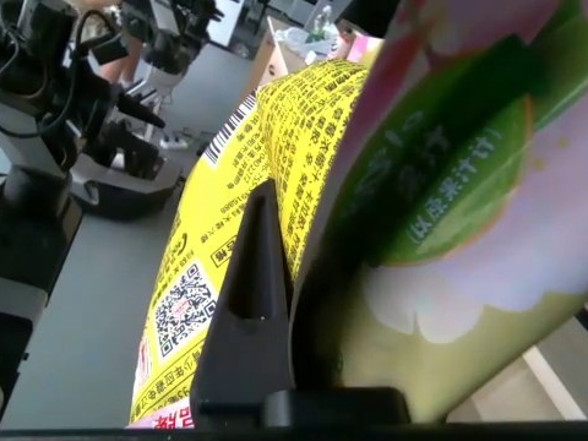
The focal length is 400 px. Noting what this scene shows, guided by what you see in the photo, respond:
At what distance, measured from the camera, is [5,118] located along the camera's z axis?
0.453 metres

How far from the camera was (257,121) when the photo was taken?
138 millimetres

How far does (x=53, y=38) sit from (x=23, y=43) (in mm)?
33

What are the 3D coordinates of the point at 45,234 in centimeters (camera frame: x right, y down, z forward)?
(-35.4, 2.0, 53.8)

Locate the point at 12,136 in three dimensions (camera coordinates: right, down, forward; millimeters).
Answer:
(-332, -100, 441)

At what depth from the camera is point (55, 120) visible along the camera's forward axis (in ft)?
1.543

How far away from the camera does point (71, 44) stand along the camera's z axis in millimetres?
456

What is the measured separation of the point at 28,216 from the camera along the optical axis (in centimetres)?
53.9

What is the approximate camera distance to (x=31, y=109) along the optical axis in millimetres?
460

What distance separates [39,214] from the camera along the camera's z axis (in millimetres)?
544

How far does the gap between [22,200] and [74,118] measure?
149 mm

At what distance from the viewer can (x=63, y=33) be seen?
44.3 cm

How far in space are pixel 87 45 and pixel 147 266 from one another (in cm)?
125.2

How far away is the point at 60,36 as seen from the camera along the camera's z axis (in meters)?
0.442

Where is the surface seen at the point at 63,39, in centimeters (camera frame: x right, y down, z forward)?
(-27.3, -21.5, 44.7)
